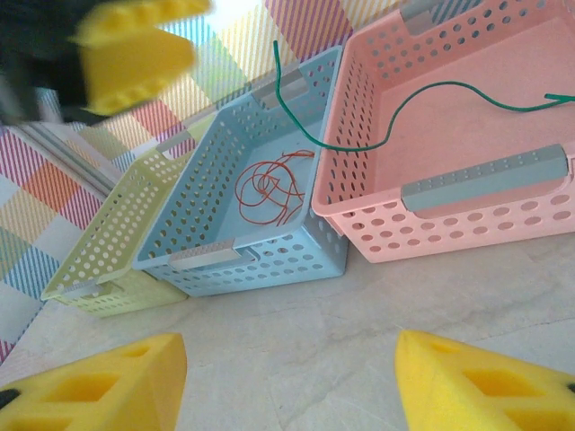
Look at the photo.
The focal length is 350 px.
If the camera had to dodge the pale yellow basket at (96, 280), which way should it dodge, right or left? right
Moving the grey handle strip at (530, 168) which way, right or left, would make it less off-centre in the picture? left
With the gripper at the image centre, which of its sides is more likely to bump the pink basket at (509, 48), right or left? right
